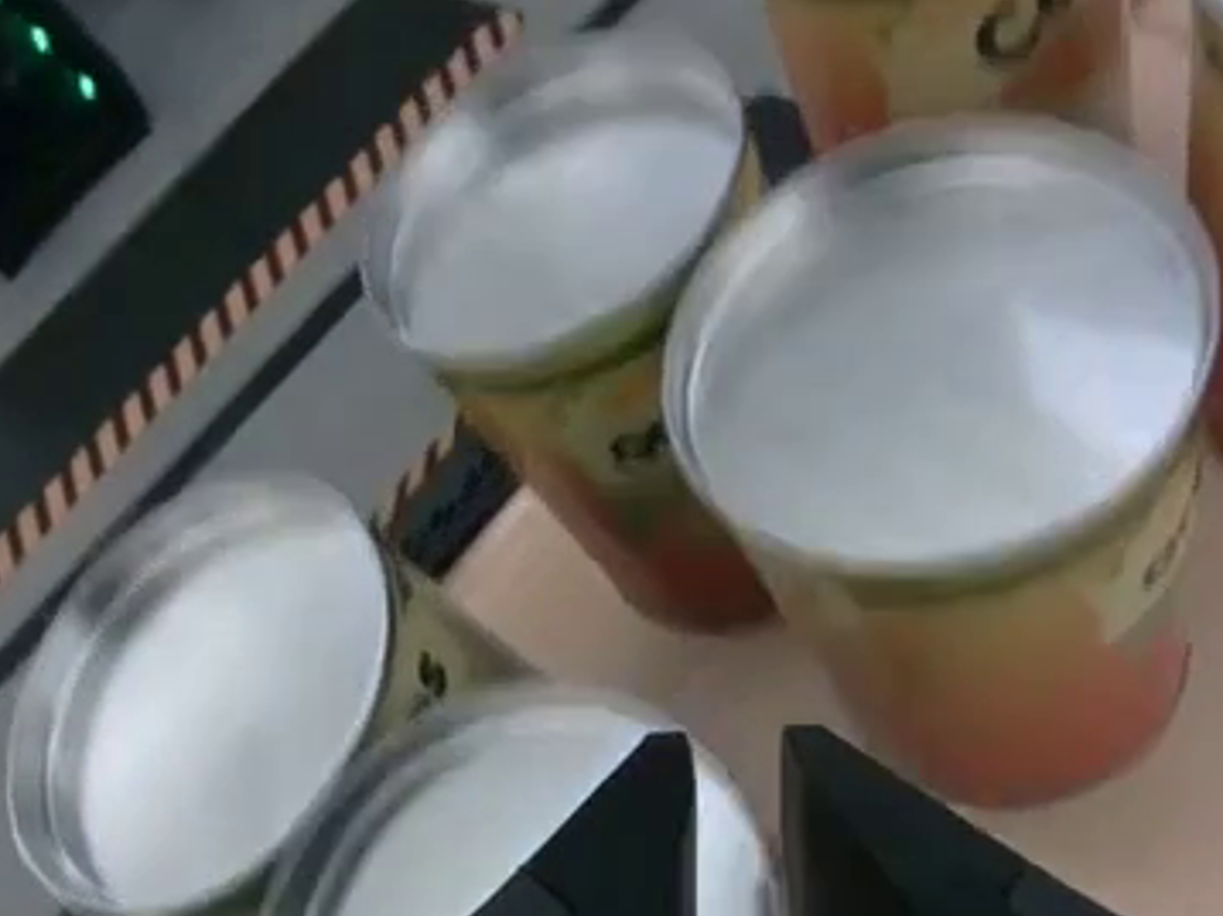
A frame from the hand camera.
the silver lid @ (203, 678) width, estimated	6.9 cm
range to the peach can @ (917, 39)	19.1 cm
